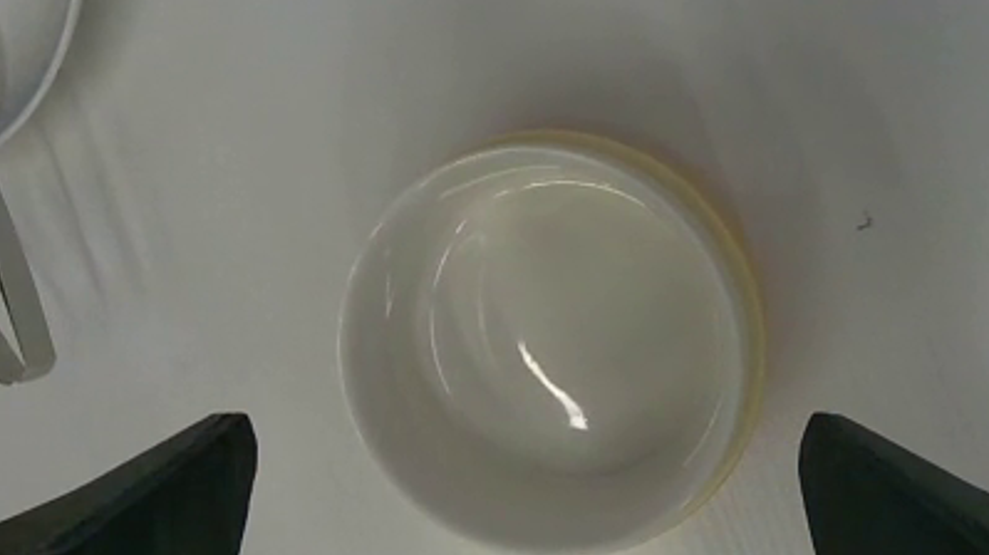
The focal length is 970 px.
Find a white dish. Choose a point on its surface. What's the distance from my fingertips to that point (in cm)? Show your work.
Where the fingertips would meet: at (524, 439), depth ~ 14.9 cm
White dish: at (551, 333), depth ~ 30.4 cm
Ahead = object depth - fingertip depth = 30.4 - 14.9 = 15.5 cm
Right of the fingertips ~ 0.7 cm
Down from the fingertips ~ -1.3 cm
Total distance = sqrt(ahead**2 + right**2 + down**2) = sqrt(15.5**2 + 0.7**2 + (-1.3)**2) = 15.6 cm
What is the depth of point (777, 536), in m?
0.293
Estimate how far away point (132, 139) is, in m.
0.338
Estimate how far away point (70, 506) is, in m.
0.106
